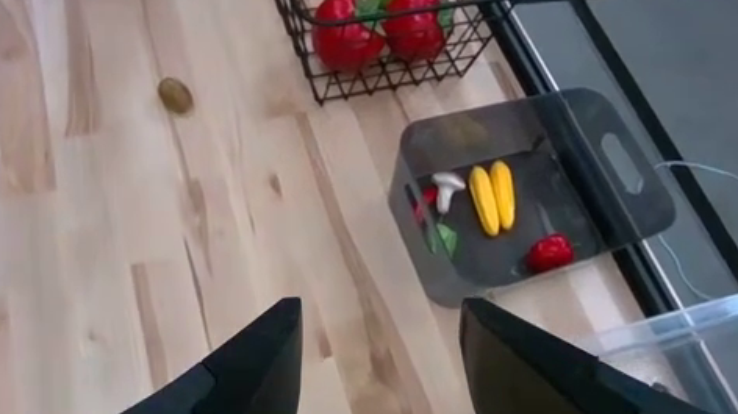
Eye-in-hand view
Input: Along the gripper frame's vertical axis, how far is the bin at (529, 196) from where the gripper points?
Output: down: 7.3 cm
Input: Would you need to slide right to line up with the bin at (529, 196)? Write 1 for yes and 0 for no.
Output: 1
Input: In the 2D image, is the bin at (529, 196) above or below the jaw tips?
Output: above
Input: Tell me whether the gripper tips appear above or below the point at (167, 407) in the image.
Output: above
